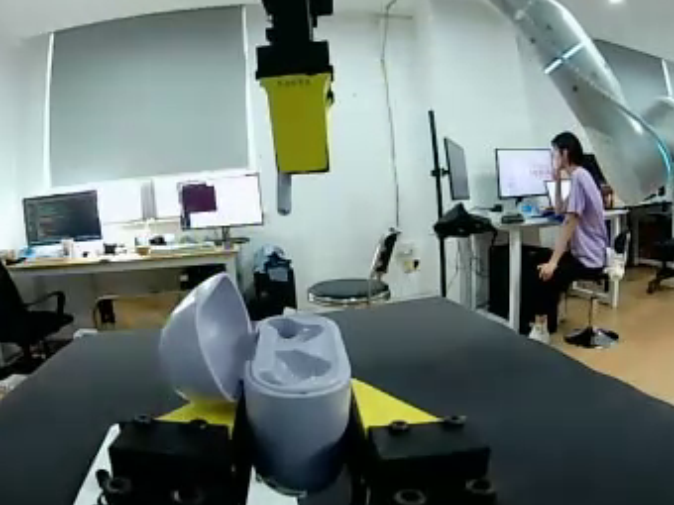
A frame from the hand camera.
Which is more close to camera, the surface at (115, 214) or the case located at (288, 414)? The case located at (288, 414).
Report the depth value at the surface at (621, 389). No need to be exact. Don't use digits. Thirty-three centimetres.
Estimate how far from the lens the surface at (474, 113) is. No need to be exact. Don't use digits. Two hundred ninety-three centimetres.
How far away does the surface at (542, 181) sit from the point where this was shot? No need to be exact. Don't use digits. Two hundred sixty-eight centimetres.
As seen in the photo, which lies farther from the camera: the surface at (595, 363) or the surface at (565, 474)? The surface at (595, 363).
what's the real distance the case located at (288, 414) to the surface at (565, 474)
No need to be exact. Don't use digits. Twenty-six centimetres.
Estimate the camera's range to the surface at (393, 355). No need to be exact. Don't use digits. Fifty-two centimetres.
